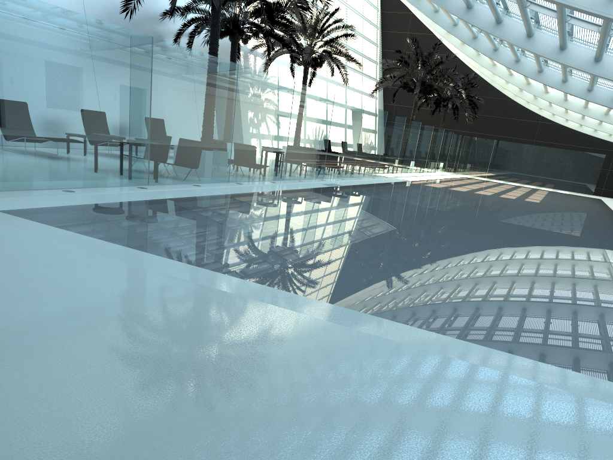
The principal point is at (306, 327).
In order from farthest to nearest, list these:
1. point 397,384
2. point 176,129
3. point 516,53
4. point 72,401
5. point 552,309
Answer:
point 516,53 > point 176,129 > point 552,309 > point 397,384 > point 72,401

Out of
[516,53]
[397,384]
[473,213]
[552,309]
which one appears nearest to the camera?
[397,384]

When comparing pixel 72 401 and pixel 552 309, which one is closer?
pixel 72 401

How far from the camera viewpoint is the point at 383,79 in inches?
1136

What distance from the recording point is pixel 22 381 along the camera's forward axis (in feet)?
9.09

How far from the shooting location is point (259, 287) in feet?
16.7

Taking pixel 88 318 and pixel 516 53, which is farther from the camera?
pixel 516 53

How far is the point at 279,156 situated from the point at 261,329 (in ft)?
38.7

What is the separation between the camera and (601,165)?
34.3 metres

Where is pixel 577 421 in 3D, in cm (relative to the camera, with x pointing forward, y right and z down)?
(323, 168, 58)

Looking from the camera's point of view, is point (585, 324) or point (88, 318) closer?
point (88, 318)

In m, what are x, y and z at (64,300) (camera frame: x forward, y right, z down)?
(3.95, -1.83, -0.20)

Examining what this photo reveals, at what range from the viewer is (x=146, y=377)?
300cm

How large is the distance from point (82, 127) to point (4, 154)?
1.50 m

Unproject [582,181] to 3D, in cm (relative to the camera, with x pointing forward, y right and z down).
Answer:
(3499, 1852, -978)

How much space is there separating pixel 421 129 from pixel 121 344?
87.9ft

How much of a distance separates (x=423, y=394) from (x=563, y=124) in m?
38.7

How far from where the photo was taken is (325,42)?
2272 centimetres

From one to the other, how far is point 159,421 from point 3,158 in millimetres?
6865

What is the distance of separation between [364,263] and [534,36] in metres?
11.9

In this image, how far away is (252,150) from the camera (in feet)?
44.0

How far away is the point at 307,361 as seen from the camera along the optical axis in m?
3.52

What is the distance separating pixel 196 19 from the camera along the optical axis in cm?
1855
